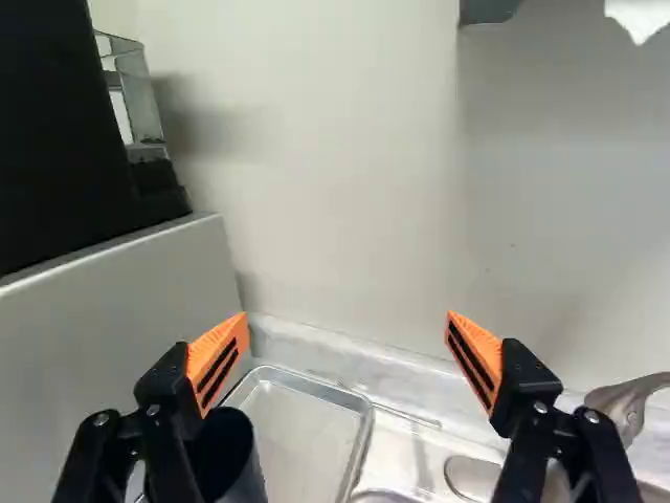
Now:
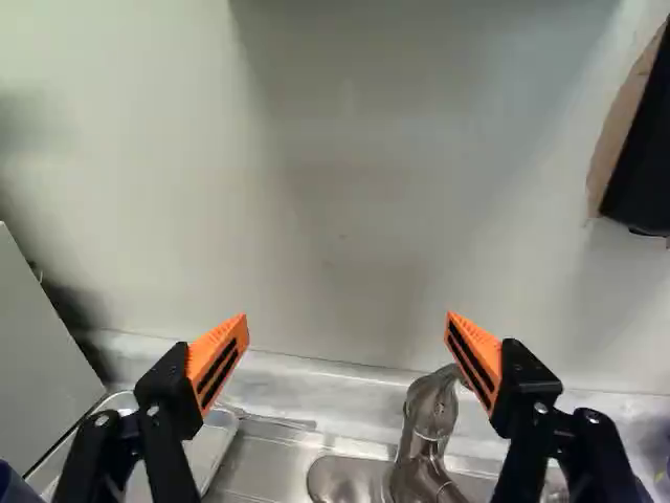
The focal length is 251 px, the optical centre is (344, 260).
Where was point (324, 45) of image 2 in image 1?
[539, 81]
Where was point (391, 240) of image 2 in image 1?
[563, 254]
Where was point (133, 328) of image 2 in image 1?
[279, 312]
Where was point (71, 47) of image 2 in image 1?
[299, 78]
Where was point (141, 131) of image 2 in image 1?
[343, 149]
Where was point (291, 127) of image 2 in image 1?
[487, 148]
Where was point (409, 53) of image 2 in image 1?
[623, 90]
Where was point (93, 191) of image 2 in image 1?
[283, 195]
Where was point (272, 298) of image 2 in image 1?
[420, 298]
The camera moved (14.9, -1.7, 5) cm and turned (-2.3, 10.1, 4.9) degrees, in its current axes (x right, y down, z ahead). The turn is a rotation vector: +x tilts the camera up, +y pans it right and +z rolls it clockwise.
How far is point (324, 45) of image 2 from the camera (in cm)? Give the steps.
Same point in image 1: (539, 81)
Lens distortion: small
Without the rotation = (539, 81) rotated by (2.3, -10.1, -4.9) degrees = (466, 72)
Disparity in x = 466 − 324 = 142 px
Pixels from centre = 466 − 344 = 122 px
Depth = (focal length × move right − pixels from centre × move ahead) / disparity = (251 × 14.9 − 122 × 5) / 142 = (3739.9 − 610) / 142 = 3129.9 / 142 = 22.0 cm
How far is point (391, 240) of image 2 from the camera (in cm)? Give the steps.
Same point in image 1: (563, 254)
Lens distortion: small
Without the rotation = (563, 254) rotated by (2.3, -10.1, -4.9) degrees = (494, 230)
Disparity in x = 494 − 391 = 103 px
Pixels from centre = 494 − 344 = 150 px
Depth = (focal length × move right − pixels from centre × move ahead) / disparity = (251 × 14.9 − 150 × 5) / 103 = (3739.9 − 750) / 103 = 2989.9 / 103 = 29.0 cm
